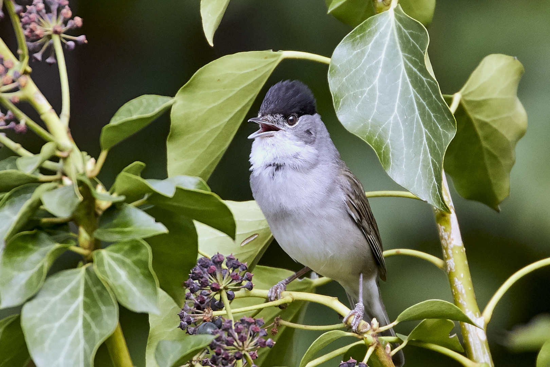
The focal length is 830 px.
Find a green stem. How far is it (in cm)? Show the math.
Position in the image: (62, 80)
Endpoints: (57, 34), (67, 125)
Apparent size = sqrt((67 - 57)**2 + (125 - 34)**2) = 92 px
Real size ~ 3.7 cm
Distance = focal length * real size / apparent size = 830 * 3.7 / 92 = 33.4 cm
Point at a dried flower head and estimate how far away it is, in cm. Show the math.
Position in the image: (212, 288)
Endpoints: (179, 327), (237, 260)
Apparent size = sqrt((237 - 179)**2 + (327 - 260)**2) = 89 px
Real size ~ 3.9 cm
Distance = focal length * real size / apparent size = 830 * 3.9 / 89 = 36.4 cm
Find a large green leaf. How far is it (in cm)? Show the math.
Position in the image: (394, 101)
Endpoints: (364, 21), (442, 209)
Apparent size = sqrt((442 - 364)**2 + (209 - 21)**2) = 204 px
Real size ~ 9.3 cm
Distance = focal length * real size / apparent size = 830 * 9.3 / 204 = 37.8 cm
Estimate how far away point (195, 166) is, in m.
0.434
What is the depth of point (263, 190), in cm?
55.5
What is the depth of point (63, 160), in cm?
32.9
